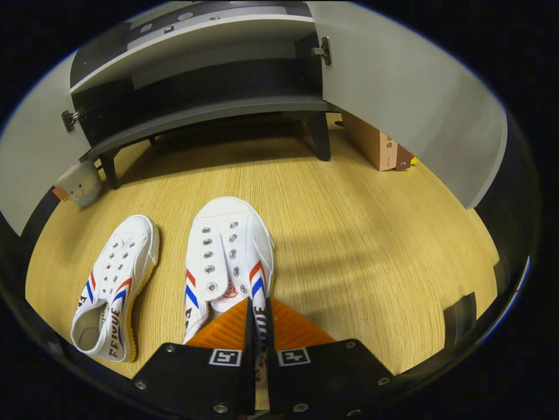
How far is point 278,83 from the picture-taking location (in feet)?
1.159

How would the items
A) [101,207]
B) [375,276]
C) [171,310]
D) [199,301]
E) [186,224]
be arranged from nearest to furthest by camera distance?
[199,301]
[171,310]
[375,276]
[186,224]
[101,207]

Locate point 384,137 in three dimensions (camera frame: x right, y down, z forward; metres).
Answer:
(0.189, -0.144, 0.266)

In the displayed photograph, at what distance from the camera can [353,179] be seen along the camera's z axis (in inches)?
11.64

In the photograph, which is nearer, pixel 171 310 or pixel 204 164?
pixel 171 310

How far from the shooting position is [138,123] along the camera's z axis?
0.887ft

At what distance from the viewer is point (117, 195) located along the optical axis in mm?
300

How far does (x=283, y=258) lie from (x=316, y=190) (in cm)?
13.3

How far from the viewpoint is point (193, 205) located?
0.864 feet

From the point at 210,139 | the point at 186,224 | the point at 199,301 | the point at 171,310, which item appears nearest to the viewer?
the point at 199,301

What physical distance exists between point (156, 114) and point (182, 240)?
345 mm

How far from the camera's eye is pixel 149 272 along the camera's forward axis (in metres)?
0.168

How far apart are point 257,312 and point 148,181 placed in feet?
1.224

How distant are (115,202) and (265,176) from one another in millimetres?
335

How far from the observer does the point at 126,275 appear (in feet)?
0.433

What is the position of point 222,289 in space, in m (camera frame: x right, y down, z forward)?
(-0.044, 0.072, 0.131)

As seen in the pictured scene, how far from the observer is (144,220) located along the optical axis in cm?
19.9

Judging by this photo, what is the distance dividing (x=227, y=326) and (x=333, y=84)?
328 mm

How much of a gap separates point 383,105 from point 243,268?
0.211 metres

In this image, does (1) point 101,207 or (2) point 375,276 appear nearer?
(2) point 375,276

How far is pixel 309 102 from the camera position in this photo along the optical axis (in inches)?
9.66

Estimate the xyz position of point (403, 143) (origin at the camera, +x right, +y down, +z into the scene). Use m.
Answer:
(0.105, -0.062, 0.119)
